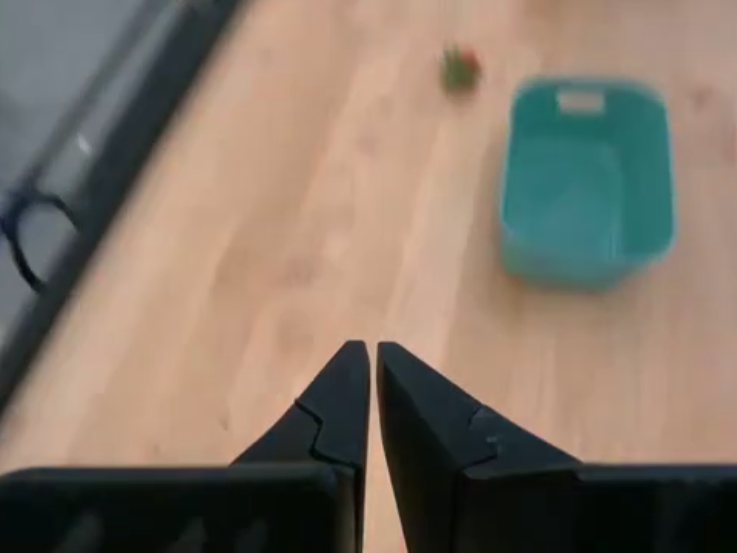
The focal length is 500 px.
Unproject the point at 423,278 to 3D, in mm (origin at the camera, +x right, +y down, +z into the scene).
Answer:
(40, 2, 374)

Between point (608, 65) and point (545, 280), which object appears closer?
point (545, 280)

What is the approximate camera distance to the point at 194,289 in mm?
382

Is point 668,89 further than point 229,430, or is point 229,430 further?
point 668,89

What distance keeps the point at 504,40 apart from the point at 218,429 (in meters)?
0.433

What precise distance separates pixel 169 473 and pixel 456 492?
39mm

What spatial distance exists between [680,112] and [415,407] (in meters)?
0.461

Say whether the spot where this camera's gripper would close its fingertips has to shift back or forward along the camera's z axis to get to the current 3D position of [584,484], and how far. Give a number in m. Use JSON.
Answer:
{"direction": "back", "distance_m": 0.073}

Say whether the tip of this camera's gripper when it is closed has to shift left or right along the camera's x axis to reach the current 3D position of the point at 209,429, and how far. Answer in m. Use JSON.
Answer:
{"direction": "left", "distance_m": 0.110}

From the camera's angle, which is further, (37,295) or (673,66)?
(673,66)

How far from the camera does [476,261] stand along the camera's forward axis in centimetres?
37.7

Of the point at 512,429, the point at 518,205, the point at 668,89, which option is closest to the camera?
the point at 512,429

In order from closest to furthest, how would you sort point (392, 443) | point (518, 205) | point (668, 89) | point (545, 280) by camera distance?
point (392, 443) < point (545, 280) < point (518, 205) < point (668, 89)

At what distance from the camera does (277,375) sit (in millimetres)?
345

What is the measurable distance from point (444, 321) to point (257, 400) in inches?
5.59

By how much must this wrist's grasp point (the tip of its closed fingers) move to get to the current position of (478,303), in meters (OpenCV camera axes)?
(0.076, -0.001, 0.252)

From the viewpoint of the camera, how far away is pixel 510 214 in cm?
39.1

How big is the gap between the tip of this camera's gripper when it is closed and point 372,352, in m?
0.242

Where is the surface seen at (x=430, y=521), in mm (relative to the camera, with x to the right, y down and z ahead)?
(9, 36, 72)

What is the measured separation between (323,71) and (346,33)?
0.059 metres

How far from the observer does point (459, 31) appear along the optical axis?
1.639ft

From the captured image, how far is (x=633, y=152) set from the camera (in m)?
0.385

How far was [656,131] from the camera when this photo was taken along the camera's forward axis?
0.367 metres

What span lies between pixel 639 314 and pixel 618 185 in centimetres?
10.4

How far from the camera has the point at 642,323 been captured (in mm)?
347

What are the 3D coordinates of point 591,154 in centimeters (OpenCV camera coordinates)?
(17.4, -9.5, 40.3)

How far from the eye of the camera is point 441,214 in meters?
0.400
